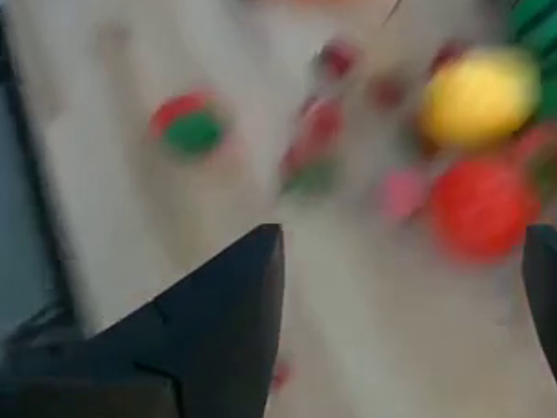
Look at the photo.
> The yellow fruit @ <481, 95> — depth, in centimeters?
Approximately 31.7 cm.
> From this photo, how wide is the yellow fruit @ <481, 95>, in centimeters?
6.2 cm
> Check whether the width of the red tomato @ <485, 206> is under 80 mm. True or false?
true
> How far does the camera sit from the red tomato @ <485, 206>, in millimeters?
The red tomato @ <485, 206> sits about 301 mm away.
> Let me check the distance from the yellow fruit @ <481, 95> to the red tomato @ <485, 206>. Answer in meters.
They're about 0.060 m apart.
